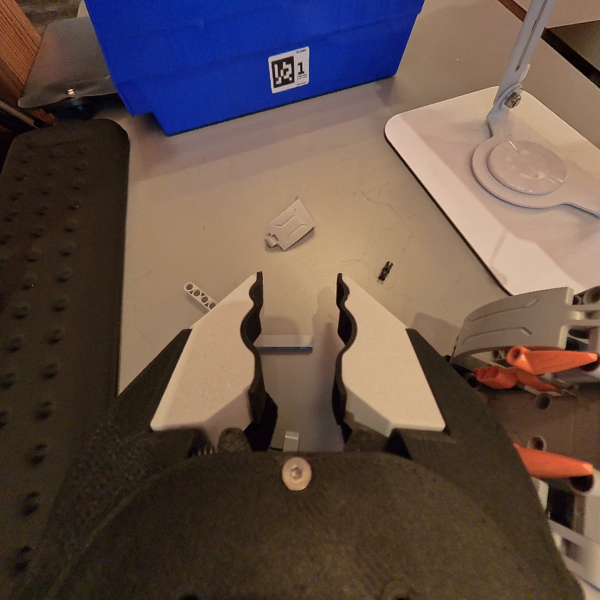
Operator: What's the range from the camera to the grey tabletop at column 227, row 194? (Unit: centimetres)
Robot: 22.7
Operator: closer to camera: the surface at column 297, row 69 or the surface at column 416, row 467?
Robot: surface at column 416, row 467
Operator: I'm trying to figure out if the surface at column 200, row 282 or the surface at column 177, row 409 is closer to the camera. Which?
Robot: surface at column 177, row 409
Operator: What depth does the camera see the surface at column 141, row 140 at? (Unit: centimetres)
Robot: 25.6
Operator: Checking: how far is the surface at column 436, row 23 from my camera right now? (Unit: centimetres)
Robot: 33.1
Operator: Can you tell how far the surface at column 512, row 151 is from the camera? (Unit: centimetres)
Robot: 22.2
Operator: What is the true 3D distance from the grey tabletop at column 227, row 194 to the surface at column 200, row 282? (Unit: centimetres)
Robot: 8.8
